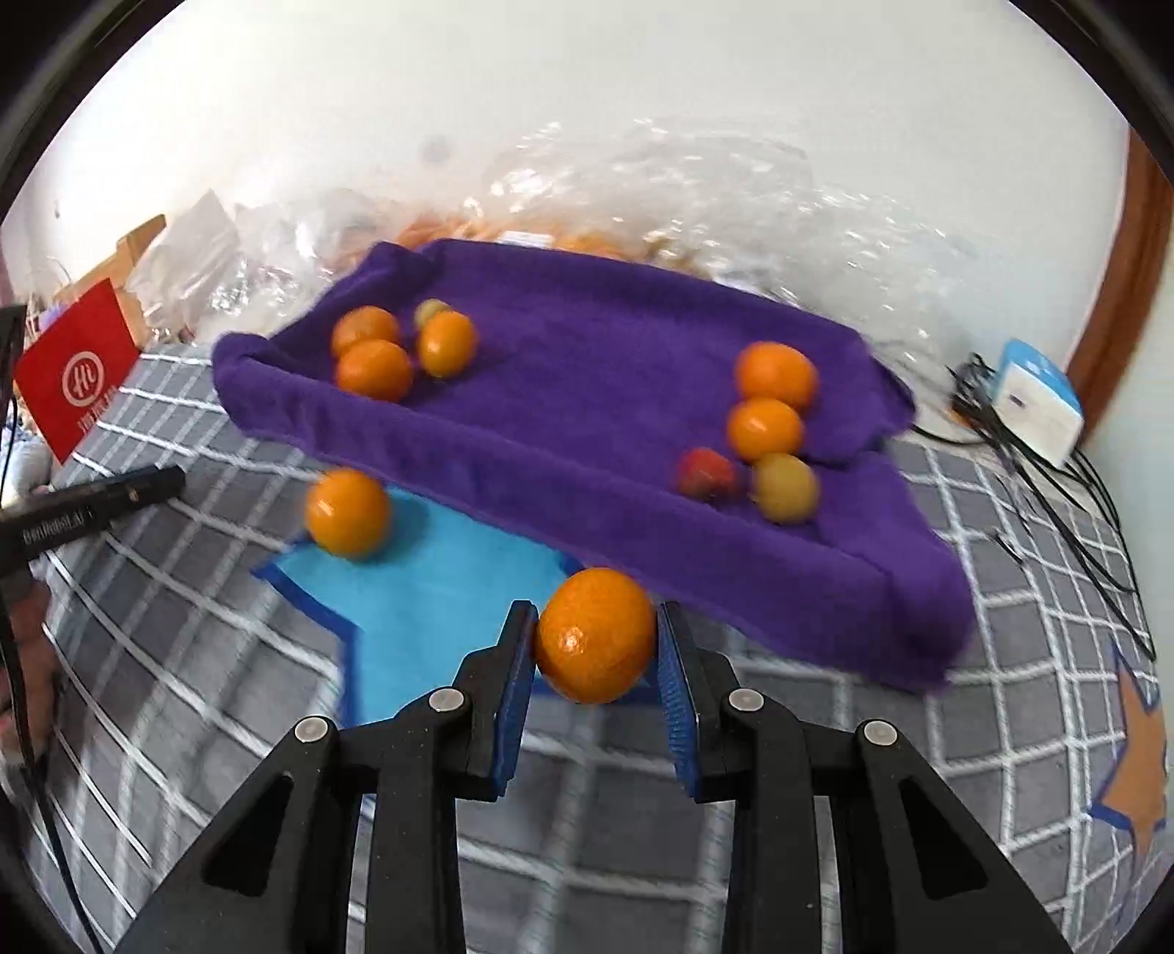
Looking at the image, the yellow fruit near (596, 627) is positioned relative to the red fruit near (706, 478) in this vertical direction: down.
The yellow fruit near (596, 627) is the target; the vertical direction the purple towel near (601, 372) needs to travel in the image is down.
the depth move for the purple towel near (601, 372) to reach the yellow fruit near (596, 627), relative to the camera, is closer
